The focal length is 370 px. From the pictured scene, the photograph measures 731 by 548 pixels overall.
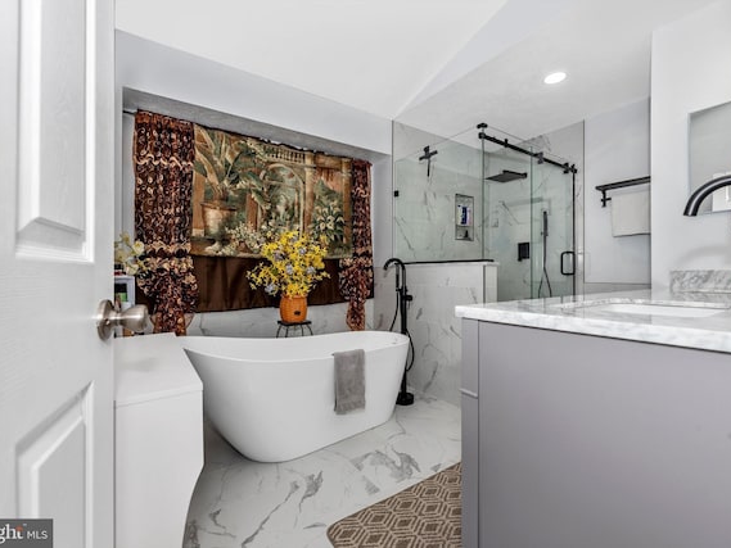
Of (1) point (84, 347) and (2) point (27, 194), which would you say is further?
(1) point (84, 347)

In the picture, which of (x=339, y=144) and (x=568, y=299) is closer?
(x=568, y=299)

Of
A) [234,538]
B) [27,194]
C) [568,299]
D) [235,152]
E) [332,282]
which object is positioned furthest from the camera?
[332,282]

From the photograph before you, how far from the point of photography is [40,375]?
410mm

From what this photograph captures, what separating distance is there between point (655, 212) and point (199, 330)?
3045mm

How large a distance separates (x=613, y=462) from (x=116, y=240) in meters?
2.60

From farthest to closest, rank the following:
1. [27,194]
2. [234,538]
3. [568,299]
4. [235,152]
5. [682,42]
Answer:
1. [235,152]
2. [682,42]
3. [234,538]
4. [568,299]
5. [27,194]

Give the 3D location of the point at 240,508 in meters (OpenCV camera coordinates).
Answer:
(-0.56, 1.05, 1.67)

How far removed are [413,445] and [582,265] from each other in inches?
87.2

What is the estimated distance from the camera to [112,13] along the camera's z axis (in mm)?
738

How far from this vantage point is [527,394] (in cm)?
93

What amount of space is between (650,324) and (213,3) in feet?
8.53

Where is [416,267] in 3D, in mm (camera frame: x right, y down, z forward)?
(464, -58, 3311)

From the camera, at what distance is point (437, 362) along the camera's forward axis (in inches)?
120

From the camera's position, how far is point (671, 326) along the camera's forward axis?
0.70m

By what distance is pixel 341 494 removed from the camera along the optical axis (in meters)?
1.77

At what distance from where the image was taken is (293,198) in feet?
10.2

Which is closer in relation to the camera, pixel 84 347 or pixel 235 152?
pixel 84 347

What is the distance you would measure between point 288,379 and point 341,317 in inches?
60.3

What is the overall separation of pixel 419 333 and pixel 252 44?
97.7 inches

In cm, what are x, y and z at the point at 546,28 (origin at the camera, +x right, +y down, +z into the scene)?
(99, -134, 200)

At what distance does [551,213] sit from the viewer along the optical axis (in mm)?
3309

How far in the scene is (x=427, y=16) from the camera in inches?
92.8
